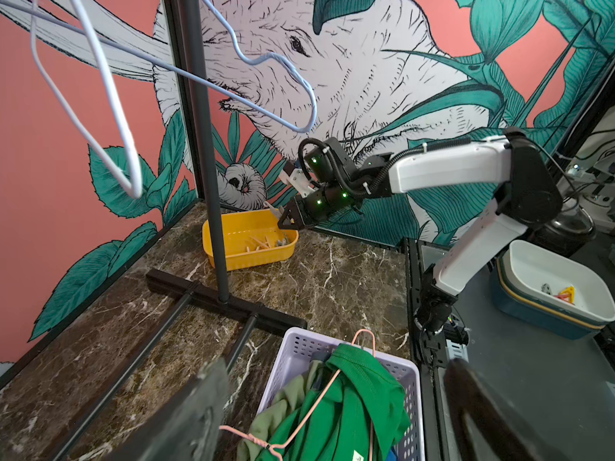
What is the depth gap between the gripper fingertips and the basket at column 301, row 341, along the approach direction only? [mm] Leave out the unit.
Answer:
290
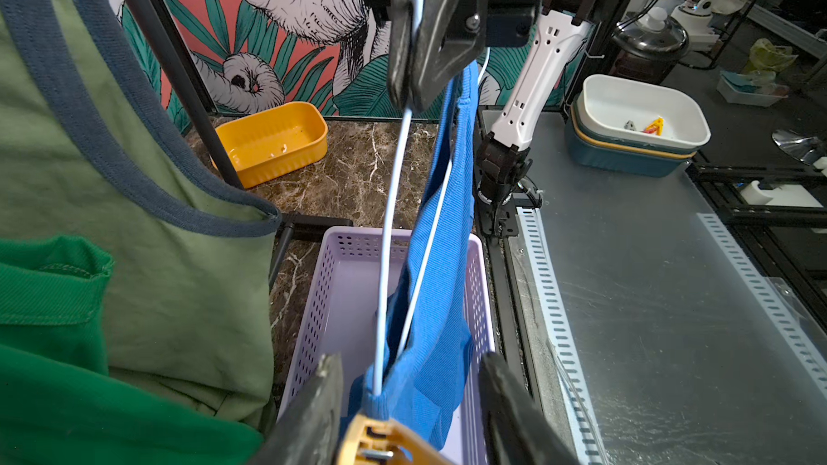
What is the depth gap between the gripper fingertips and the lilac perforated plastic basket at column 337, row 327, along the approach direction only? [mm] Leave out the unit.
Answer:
279
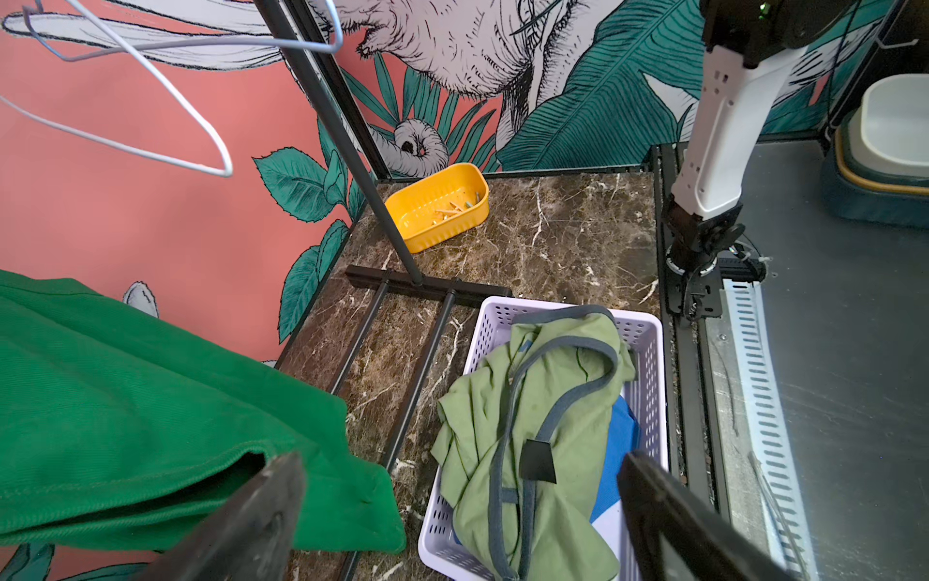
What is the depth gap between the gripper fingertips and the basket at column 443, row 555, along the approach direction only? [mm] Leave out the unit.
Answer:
145
